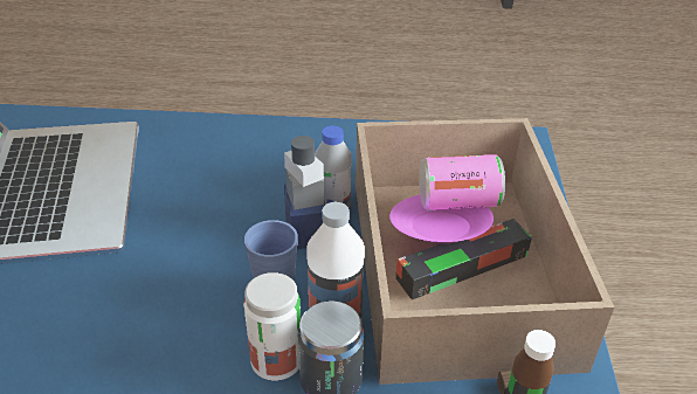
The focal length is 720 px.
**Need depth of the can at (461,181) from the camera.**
Approximately 98.5 centimeters.

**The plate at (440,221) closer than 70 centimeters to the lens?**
No.

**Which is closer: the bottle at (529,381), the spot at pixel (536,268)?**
The bottle at (529,381).

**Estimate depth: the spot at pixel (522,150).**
Approximately 109.2 centimeters.

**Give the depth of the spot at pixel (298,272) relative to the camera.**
Approximately 100.2 centimeters.

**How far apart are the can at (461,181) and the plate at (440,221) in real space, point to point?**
Approximately 7.7 centimeters.

